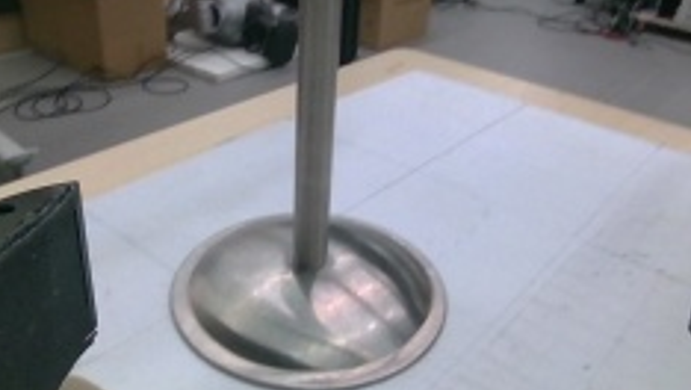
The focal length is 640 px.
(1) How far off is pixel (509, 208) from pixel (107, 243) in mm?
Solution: Approx. 265 mm
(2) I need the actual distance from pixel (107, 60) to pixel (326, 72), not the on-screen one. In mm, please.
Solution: Approx. 2204 mm
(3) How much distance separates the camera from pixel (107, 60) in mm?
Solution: Approx. 2276 mm
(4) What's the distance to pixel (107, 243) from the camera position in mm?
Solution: Approx. 381 mm
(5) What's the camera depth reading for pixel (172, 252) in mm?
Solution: Approx. 378 mm
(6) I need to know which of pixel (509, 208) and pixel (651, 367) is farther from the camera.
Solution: Pixel (509, 208)
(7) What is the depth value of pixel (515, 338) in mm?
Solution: Approx. 333 mm
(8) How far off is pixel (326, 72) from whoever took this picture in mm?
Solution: Approx. 289 mm
